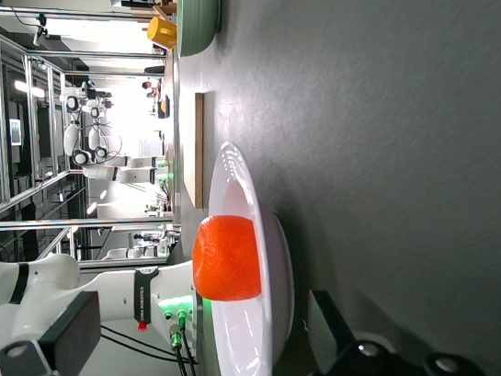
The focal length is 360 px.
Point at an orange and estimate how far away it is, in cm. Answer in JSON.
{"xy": [227, 273], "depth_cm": 25.3}
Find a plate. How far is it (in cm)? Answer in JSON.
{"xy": [251, 335], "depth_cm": 30.1}
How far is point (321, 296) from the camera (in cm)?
13.9
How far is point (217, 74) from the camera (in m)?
0.539
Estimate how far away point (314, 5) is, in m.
0.206
